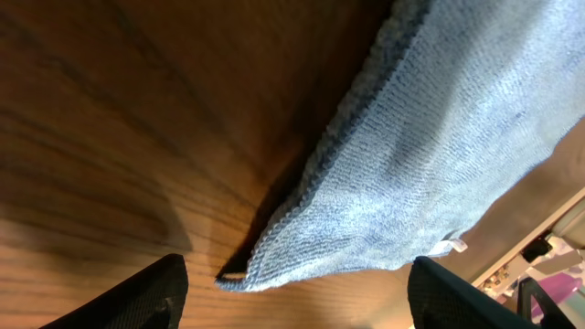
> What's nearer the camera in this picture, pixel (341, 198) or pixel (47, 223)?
pixel (47, 223)
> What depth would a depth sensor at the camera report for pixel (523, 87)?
0.152 meters
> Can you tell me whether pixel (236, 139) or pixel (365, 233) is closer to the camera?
pixel (236, 139)
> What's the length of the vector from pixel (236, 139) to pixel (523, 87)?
0.155 meters
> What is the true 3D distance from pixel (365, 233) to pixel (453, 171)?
0.066 meters
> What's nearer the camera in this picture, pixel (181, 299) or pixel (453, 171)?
pixel (181, 299)
